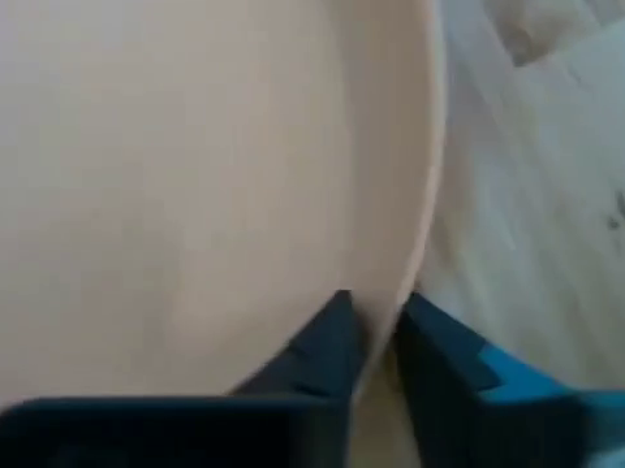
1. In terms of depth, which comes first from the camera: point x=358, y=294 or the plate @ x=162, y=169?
point x=358, y=294
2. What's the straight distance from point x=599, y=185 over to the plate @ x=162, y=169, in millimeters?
about 109 millimetres
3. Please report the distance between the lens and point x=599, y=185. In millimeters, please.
about 88 millimetres
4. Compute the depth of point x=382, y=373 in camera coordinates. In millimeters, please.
about 97 millimetres
